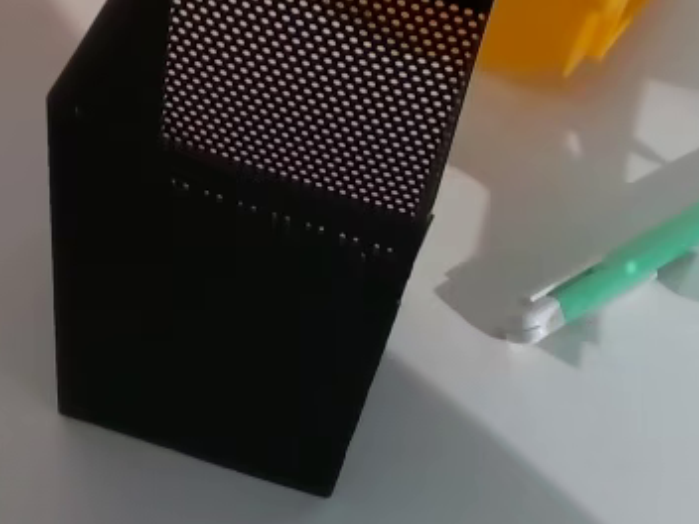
**Question:** which one is more distant point (x=76, y=449) or point (x=171, y=253)
[A] point (x=76, y=449)
[B] point (x=171, y=253)
**Answer:** [A] point (x=76, y=449)

**Question:** Range to point (x=515, y=403)?
[A] 16.4 cm
[B] 32.2 cm
**Answer:** [B] 32.2 cm

**Question:** Find the depth of point (x=501, y=24).
[A] 68.5 cm
[B] 36.2 cm
**Answer:** [B] 36.2 cm

